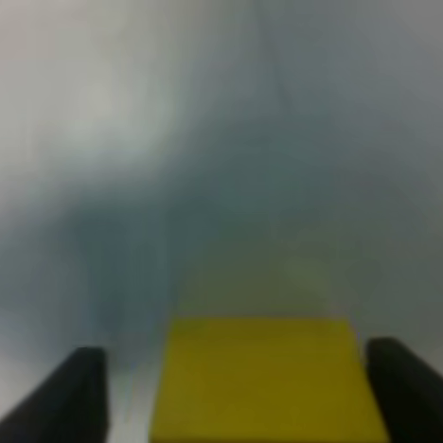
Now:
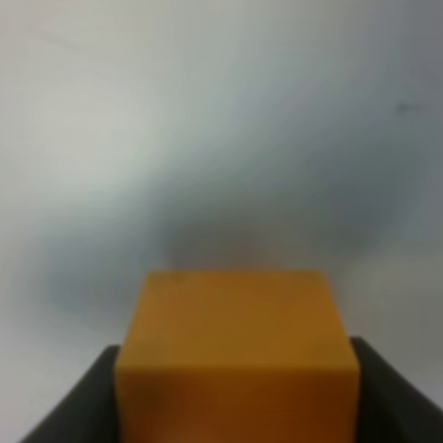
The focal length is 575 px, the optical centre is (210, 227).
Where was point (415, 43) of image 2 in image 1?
out of view
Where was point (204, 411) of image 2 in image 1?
out of view
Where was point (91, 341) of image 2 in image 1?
out of view
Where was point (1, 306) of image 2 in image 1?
out of view
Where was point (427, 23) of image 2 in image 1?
out of view
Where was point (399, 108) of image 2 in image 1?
out of view
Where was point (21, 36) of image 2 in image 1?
out of view
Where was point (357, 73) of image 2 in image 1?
out of view
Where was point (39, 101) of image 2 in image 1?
out of view
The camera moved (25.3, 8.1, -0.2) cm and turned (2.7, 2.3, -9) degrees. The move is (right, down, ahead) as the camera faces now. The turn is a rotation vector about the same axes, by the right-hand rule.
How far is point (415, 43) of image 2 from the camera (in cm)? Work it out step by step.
Match in image 1: out of view, so can't triangulate
Estimated depth ≈ 12.8 cm
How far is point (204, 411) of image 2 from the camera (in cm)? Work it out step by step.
Match in image 1: out of view, so can't triangulate
Estimated depth ≈ 10.7 cm
